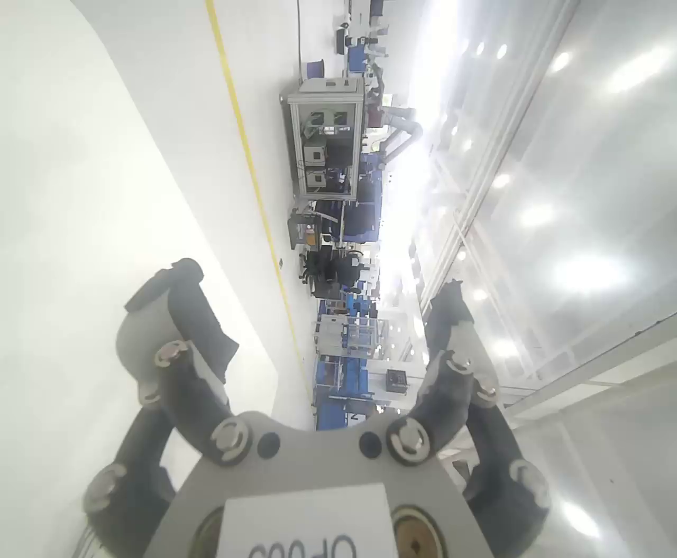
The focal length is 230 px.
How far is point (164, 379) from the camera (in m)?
0.077
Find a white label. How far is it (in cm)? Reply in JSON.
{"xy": [346, 522], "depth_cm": 5.2}
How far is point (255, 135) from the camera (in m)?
2.017
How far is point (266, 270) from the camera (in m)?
2.568
